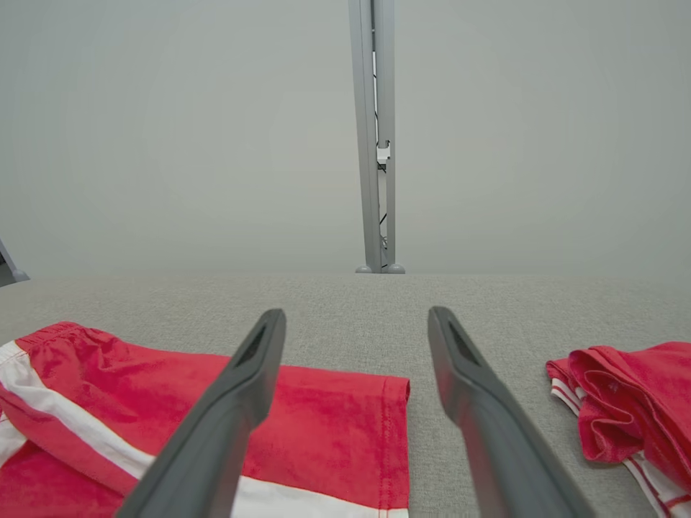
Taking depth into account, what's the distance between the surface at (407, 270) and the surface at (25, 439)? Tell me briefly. Roughly 27.0 inches.
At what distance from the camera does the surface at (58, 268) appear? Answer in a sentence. I'd estimate 37.3 inches.
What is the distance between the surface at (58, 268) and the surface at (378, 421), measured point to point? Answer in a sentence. It's about 42.1 inches.
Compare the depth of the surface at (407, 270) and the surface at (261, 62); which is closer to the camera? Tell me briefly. The surface at (261, 62), it seems.
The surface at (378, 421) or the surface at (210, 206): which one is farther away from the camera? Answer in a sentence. It's the surface at (210, 206).
